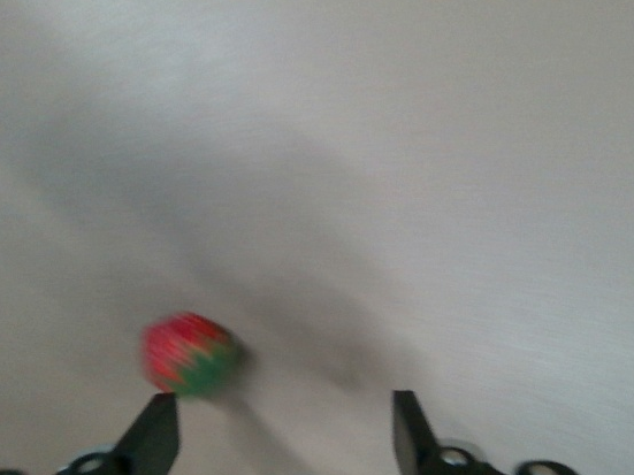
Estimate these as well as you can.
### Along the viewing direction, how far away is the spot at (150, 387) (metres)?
About 0.194m from the camera.

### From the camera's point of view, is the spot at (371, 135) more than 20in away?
No.

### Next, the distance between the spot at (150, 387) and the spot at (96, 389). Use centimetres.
Around 2.5cm.

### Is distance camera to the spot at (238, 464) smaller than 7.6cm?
No.

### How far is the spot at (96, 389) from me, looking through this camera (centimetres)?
That's 19.6cm.

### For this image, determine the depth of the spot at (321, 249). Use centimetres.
I'd estimate 18.7cm.

